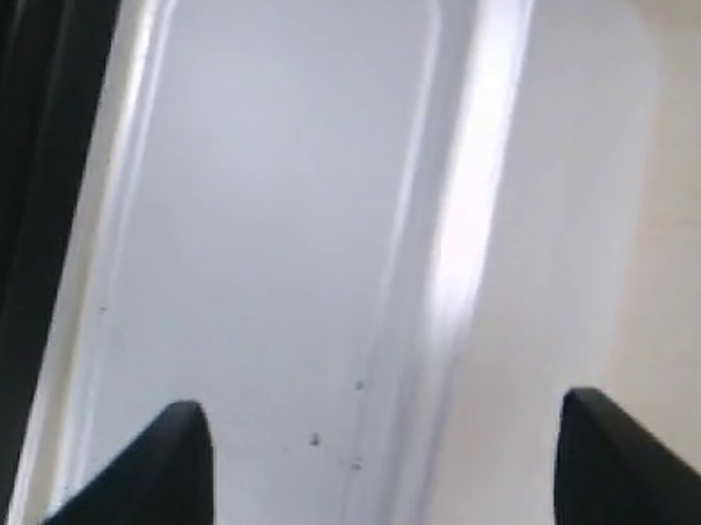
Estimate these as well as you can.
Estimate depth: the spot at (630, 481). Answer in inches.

4 in.

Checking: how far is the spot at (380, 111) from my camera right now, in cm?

Approximately 17 cm.

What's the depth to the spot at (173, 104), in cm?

The spot at (173, 104) sits about 23 cm away.

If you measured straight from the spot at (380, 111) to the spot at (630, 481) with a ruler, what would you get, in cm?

Best guess: 9 cm.

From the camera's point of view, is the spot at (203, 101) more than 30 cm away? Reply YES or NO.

NO

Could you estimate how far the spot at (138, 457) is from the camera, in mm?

The depth is 98 mm.

